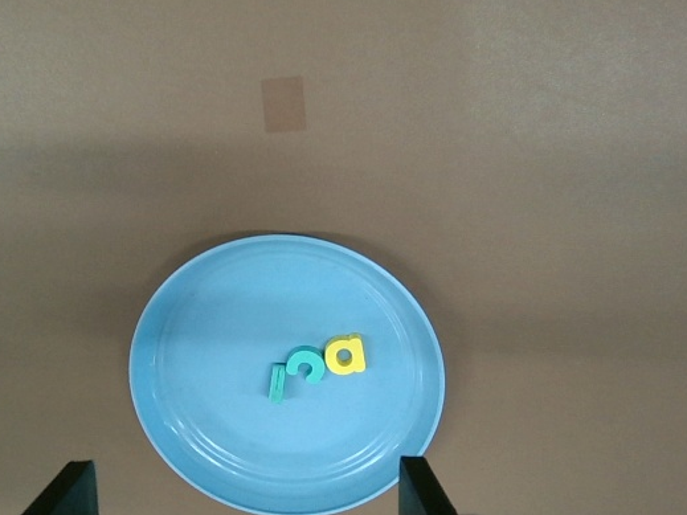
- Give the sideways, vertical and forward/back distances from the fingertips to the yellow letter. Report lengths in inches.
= right 1.9, up 0.2, forward 6.3
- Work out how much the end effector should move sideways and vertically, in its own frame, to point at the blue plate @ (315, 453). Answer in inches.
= right 1.3, down 3.0
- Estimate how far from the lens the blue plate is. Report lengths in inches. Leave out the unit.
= 14.0
